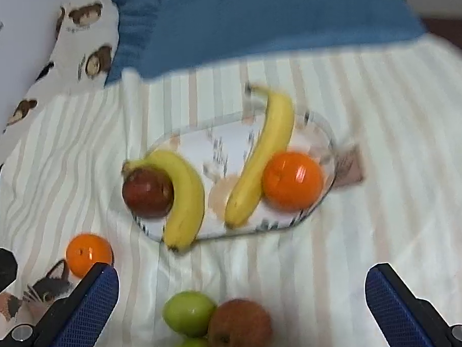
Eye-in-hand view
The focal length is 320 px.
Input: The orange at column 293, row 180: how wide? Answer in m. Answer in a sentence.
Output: To fit around the orange at column 293, row 180, the fingers should spread 0.066 metres.
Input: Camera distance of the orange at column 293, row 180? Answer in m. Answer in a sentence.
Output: Looking through the camera, the orange at column 293, row 180 is about 0.314 metres away.
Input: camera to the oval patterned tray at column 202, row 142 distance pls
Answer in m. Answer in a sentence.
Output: The range from the camera to the oval patterned tray at column 202, row 142 is 0.427 metres.
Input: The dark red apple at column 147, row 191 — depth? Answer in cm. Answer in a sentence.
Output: The z-distance from the camera to the dark red apple at column 147, row 191 is 36.8 centimetres.
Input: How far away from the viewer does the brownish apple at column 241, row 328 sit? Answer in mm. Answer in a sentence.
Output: Relative to the camera, the brownish apple at column 241, row 328 sits at a depth of 273 millimetres.
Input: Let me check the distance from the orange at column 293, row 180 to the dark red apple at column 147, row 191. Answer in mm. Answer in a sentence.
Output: Going straight from the orange at column 293, row 180 to the dark red apple at column 147, row 191 covers 173 millimetres.
